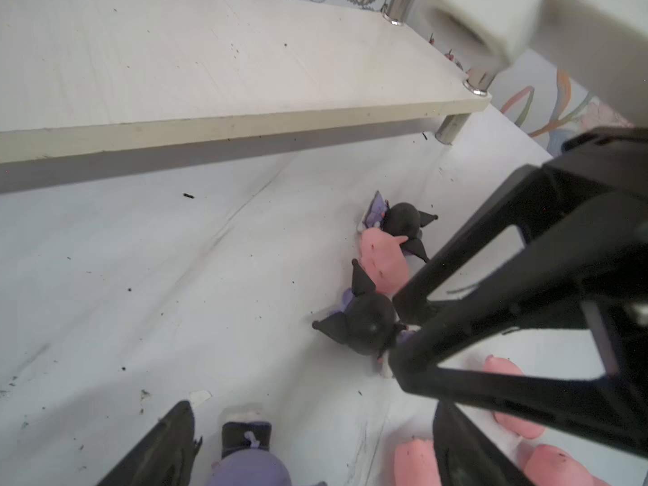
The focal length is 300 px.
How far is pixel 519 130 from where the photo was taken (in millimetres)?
519

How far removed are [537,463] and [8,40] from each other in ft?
1.245

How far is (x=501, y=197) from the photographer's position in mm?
123

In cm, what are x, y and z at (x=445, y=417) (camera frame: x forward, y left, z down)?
(8.8, -3.5, 4.7)

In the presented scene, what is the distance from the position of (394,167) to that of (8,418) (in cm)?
33.6

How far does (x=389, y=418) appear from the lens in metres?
0.180

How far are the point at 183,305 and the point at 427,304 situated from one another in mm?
138

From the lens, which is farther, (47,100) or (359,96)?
(359,96)

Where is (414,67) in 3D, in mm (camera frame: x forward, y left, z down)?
(344, -101, -183)

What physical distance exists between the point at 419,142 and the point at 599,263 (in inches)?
13.62

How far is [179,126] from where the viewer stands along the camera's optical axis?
0.178m

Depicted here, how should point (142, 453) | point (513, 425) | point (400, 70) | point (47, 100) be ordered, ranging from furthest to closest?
point (400, 70) > point (513, 425) > point (47, 100) > point (142, 453)

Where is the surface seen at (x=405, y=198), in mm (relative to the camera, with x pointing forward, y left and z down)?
(310, -82, -42)

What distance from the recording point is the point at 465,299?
96 millimetres

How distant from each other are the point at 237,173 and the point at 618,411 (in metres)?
0.251

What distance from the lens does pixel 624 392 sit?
0.276ft

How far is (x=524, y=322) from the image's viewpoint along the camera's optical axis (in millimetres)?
83

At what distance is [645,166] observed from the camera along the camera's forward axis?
3.29 inches

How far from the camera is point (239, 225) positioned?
226mm

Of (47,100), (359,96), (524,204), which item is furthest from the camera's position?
(359,96)

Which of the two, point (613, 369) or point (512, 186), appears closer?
point (613, 369)

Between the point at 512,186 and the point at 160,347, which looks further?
the point at 160,347

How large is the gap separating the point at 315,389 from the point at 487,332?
0.115 m
